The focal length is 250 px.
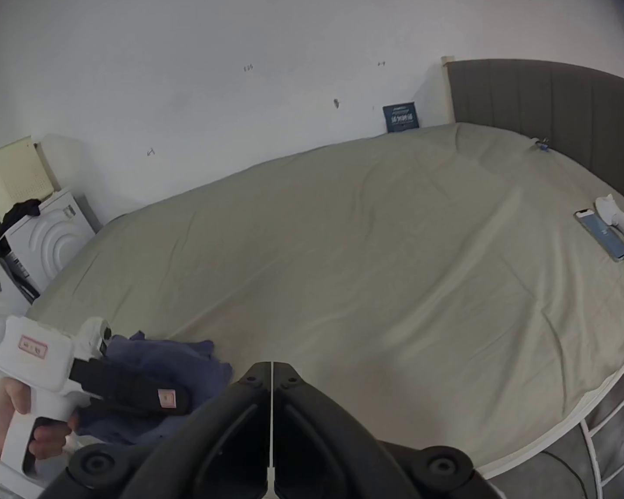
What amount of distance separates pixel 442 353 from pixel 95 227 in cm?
193.4

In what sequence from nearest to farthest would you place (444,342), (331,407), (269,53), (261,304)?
1. (331,407)
2. (444,342)
3. (261,304)
4. (269,53)

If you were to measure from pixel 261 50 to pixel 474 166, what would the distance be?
0.990m

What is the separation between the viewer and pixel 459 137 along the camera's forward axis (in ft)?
2.425

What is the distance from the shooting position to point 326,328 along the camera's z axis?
11.15 inches

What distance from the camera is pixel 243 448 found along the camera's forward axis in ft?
0.201

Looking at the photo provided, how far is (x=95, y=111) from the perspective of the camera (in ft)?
2.833

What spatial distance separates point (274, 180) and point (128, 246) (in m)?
0.547

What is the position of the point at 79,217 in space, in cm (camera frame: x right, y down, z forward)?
(-136.8, -21.1, 101.5)

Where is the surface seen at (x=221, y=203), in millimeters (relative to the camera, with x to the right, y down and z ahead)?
(-286, -148, 743)

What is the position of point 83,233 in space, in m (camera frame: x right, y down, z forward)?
(-1.341, -0.108, 1.039)

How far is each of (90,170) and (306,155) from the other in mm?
1310

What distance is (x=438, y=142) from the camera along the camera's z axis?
73.7 centimetres

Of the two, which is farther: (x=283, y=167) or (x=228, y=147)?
(x=228, y=147)

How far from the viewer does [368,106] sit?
1.061m

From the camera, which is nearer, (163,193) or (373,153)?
(373,153)

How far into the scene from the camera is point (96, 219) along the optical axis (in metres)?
1.221

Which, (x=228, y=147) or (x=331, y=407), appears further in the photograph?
(x=228, y=147)

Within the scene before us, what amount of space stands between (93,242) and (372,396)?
1331mm

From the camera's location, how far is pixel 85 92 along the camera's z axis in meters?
0.781

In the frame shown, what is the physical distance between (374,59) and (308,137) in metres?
0.520

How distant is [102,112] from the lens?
87.8 centimetres

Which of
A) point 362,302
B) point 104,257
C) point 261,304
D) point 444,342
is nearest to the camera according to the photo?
point 444,342
